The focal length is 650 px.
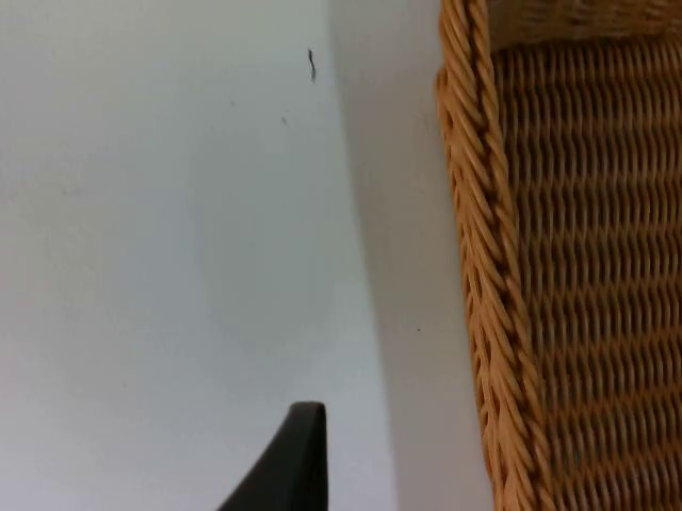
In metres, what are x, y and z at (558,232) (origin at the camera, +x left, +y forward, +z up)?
(-0.092, 0.284, 0.015)

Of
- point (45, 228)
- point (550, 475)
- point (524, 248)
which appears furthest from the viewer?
point (524, 248)

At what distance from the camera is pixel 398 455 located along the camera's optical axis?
0.902 feet

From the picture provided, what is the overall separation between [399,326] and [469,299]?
0.103ft

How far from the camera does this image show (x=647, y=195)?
0.296 m

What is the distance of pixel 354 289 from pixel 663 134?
16.0 cm

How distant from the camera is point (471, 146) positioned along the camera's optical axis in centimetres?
22.0

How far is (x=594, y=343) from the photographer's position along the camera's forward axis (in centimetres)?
28.7

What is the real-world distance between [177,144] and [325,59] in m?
0.073

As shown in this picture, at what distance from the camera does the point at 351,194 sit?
0.276m

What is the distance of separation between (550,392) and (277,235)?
0.437 ft

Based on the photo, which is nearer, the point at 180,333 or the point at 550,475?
the point at 550,475

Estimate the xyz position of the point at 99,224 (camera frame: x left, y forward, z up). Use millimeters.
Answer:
(93, 248, 16)

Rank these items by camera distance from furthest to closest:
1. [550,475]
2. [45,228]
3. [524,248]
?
[524,248], [45,228], [550,475]

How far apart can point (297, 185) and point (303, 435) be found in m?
0.155

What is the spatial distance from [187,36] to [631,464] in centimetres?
26.1

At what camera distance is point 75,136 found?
0.248 m

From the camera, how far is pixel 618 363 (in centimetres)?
28.8

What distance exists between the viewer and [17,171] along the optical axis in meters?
0.242

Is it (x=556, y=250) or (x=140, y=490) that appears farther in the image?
(x=556, y=250)

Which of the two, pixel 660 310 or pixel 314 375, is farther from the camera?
pixel 660 310

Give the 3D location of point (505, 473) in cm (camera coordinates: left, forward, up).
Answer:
(-5.8, 23.8, -7.5)

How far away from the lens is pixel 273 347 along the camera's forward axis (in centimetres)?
26.2
